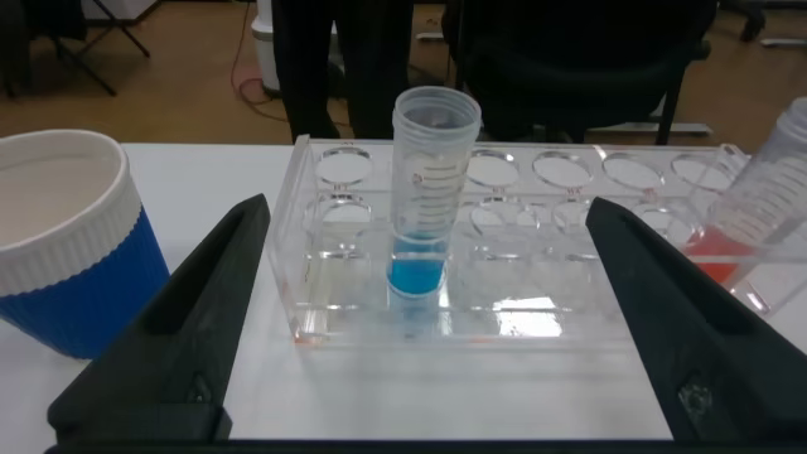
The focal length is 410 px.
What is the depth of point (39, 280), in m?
0.143
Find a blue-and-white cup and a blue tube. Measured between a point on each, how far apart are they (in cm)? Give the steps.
Blue-and-white cup: pixel (63, 240), depth ≈ 14.0 cm
Blue tube: pixel (431, 203), depth ≈ 15.6 cm
Offset in the image plane ≈ 13.0 cm
Depth offset = 15.6 − 14.0 = 1.6 cm
Total distance = √(offset in the image plane² + depth offset²) = √(13.0² + 1.6²) = 13.1 cm
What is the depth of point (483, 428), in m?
0.181
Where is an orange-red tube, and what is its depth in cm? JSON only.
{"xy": [757, 215], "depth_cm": 16.9}
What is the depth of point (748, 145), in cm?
161.7
